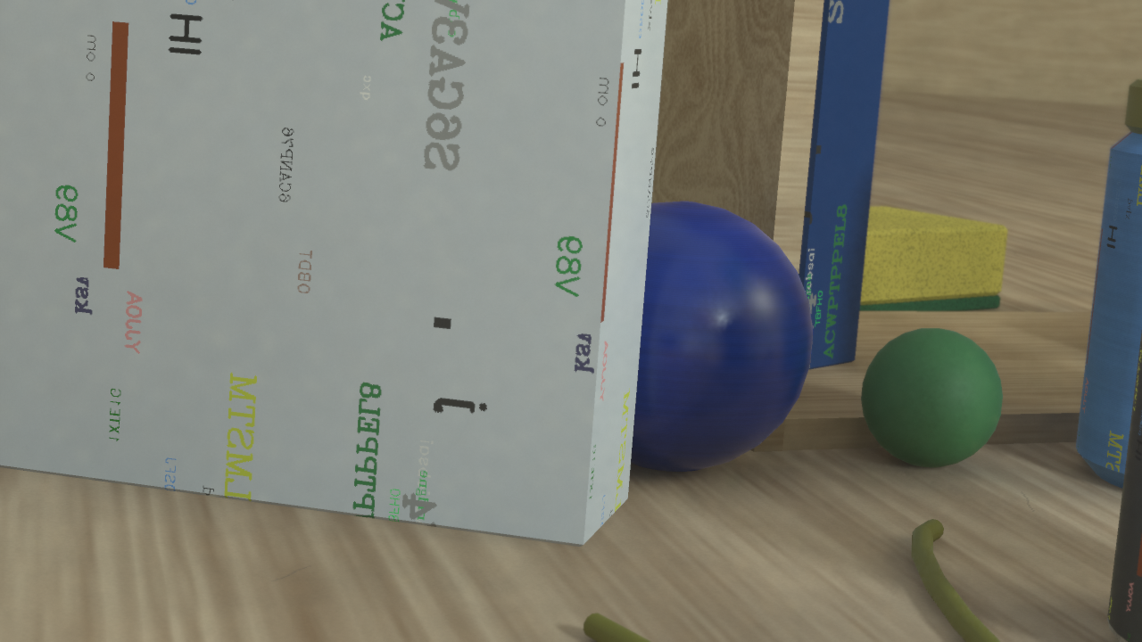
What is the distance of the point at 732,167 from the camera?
0.596m

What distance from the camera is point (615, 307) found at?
0.473m

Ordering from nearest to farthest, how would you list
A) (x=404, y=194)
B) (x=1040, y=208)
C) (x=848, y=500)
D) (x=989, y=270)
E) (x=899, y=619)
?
(x=899, y=619) → (x=404, y=194) → (x=848, y=500) → (x=989, y=270) → (x=1040, y=208)

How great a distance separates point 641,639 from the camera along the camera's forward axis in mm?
387

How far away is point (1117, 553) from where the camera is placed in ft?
1.377

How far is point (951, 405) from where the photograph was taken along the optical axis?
22.03 inches

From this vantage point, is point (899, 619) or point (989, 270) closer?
point (899, 619)

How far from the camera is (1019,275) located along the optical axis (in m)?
1.052

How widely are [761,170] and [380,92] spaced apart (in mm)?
152

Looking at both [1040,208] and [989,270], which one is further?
[1040,208]

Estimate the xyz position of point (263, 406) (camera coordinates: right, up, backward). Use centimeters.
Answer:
(-7.3, -2.0, -48.2)

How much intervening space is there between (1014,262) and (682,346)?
0.637 meters

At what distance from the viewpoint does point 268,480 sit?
0.484 meters

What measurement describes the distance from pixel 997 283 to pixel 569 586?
0.523 m

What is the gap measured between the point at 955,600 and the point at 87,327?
0.706 feet

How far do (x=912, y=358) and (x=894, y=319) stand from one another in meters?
0.237

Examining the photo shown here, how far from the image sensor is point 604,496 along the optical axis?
0.485 m

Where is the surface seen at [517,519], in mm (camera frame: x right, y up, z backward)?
(-13, -46, -471)

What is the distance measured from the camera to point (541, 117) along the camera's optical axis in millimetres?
456

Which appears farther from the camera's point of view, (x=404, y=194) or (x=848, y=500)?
(x=848, y=500)

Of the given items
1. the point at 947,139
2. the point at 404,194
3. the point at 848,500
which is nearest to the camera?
the point at 404,194

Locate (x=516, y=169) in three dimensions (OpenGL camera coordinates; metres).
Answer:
(-0.012, 0.034, -0.459)

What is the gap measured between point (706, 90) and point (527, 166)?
16.4cm
